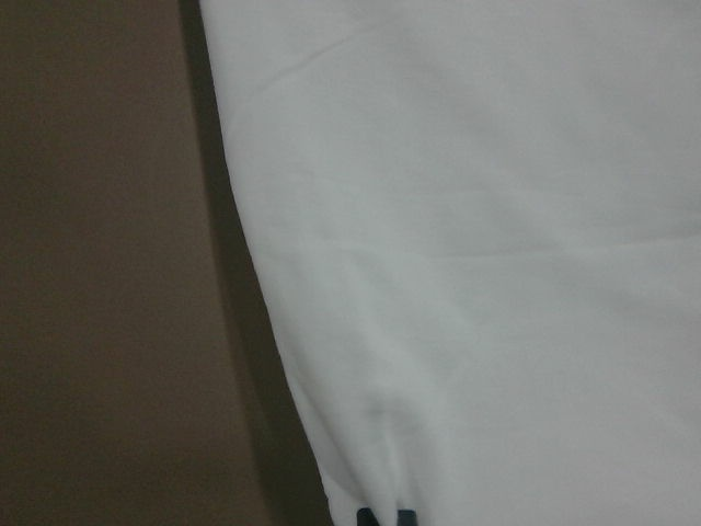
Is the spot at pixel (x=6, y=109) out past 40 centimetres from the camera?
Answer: nope
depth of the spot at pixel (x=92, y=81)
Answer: about 18.4 centimetres
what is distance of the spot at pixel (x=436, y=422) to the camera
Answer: about 17.6 centimetres
